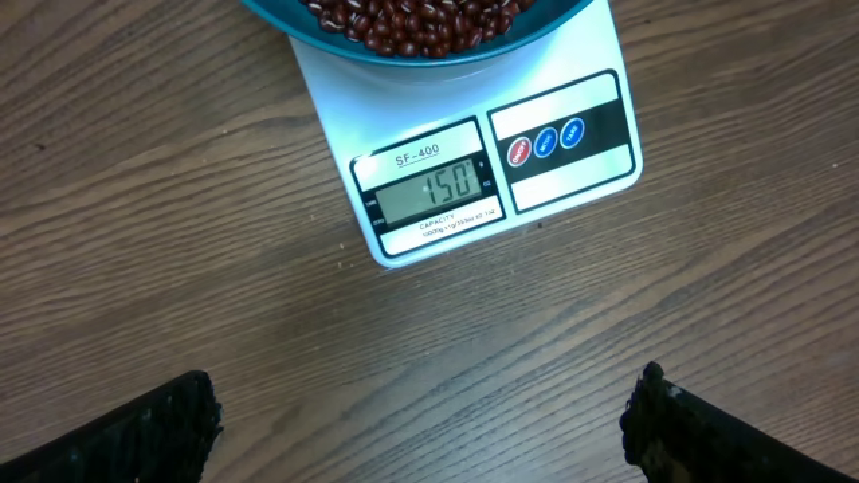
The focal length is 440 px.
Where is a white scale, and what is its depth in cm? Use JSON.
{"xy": [481, 145], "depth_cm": 22.2}
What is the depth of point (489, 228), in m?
0.23
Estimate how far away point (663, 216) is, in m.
0.25
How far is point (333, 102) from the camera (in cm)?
21.4
